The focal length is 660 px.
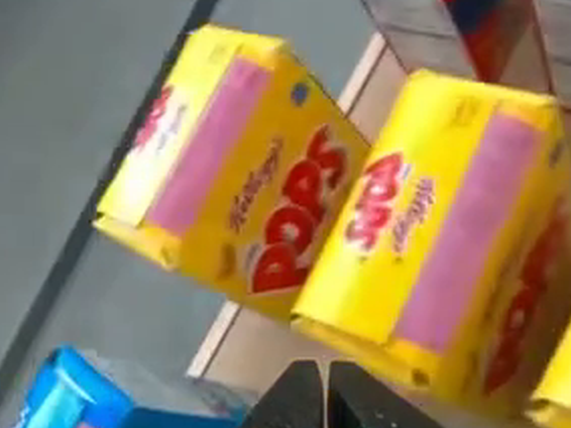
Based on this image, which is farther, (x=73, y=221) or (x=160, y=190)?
(x=73, y=221)

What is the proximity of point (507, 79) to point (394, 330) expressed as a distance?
182 mm

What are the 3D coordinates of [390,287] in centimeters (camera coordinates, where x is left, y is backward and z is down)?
(-2.4, -14.8, 1.7)

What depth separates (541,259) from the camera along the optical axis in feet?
0.552

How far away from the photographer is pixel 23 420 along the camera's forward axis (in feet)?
0.619

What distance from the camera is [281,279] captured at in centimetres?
22.7

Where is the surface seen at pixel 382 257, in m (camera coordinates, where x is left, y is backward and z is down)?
(-0.022, -0.152, 0.010)

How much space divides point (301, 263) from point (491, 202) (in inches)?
3.72

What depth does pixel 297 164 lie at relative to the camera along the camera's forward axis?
0.705 feet

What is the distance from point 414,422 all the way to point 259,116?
129 millimetres

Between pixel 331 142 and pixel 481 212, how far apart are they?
8.3 centimetres

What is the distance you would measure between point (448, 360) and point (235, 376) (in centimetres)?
17.5

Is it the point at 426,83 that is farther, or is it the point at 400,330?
the point at 426,83

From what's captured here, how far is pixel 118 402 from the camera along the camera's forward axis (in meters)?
0.181

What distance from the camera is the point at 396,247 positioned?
0.151 metres

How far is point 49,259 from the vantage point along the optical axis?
1673 mm

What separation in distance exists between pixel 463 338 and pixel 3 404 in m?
1.699

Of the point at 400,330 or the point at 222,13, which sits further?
the point at 222,13

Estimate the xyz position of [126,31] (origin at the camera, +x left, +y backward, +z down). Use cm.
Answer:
(43.5, -181.1, -49.2)

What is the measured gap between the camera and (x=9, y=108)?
197.0 centimetres

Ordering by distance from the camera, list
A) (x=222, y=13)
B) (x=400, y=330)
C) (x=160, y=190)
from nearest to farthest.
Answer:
(x=400, y=330)
(x=160, y=190)
(x=222, y=13)

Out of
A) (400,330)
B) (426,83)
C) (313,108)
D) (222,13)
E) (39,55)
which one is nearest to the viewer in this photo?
(400,330)

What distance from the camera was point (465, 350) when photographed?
14.7 centimetres
